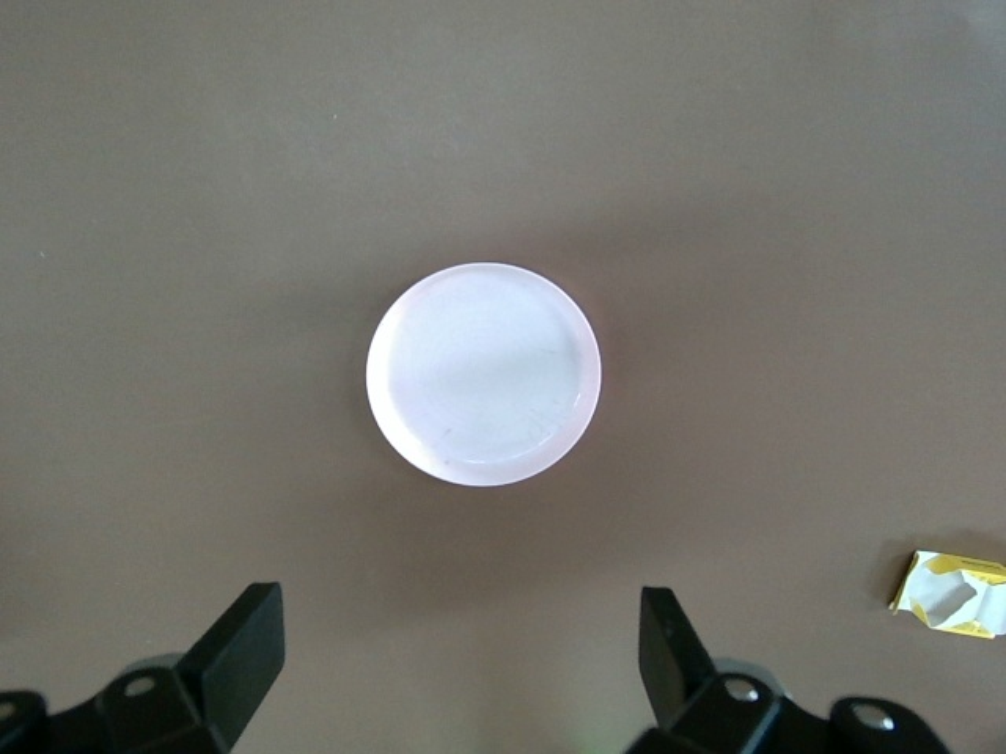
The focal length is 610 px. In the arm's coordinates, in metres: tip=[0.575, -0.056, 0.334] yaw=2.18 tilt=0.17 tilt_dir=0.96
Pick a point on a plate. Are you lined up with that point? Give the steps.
Plate: at (483, 360)
Going straight down, the gripper lands at: (463, 340)
Offset right in the picture ~ 0.016 m
Offset up in the picture ~ -0.017 m
Picture right, in the arm's axes = (cos(yaw), sin(yaw)) = (cos(2.18), sin(2.18)) = (-0.572, 0.820)
Picture up, in the arm's axes = (-sin(yaw), cos(yaw)) = (-0.820, -0.572)
Move = offset right * picture right + offset up * picture up = 0.016 * (-0.572, 0.820) + (-0.017) * (-0.820, -0.572) = (0.005, 0.023) m
New position = tip + move = (0.575, -0.056) + (0.005, 0.023) = (0.580, -0.033) m
Distance to move = sqrt(0.005**2 + 0.023**2) = 0.024 m
Lined up (within 0.02 m)? 0.024 >= 0.02, so no
